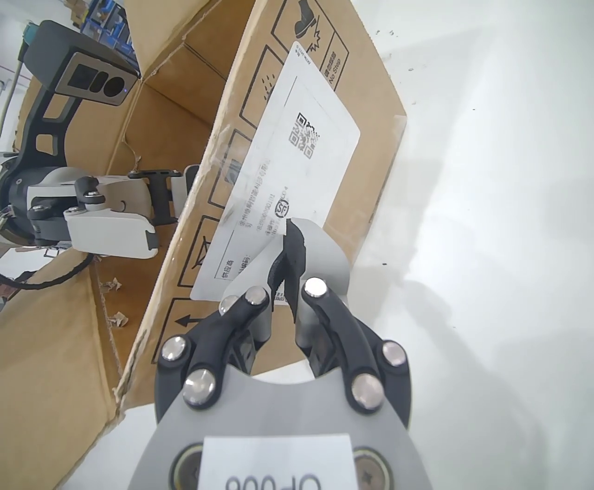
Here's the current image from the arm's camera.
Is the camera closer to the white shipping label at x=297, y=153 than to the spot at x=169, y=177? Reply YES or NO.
YES
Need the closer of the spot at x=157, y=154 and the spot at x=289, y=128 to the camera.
The spot at x=289, y=128
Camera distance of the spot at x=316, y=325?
About 0.081 m
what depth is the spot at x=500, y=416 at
About 0.112 m
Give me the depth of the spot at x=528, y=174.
About 0.133 m
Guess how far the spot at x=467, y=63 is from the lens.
About 0.172 m
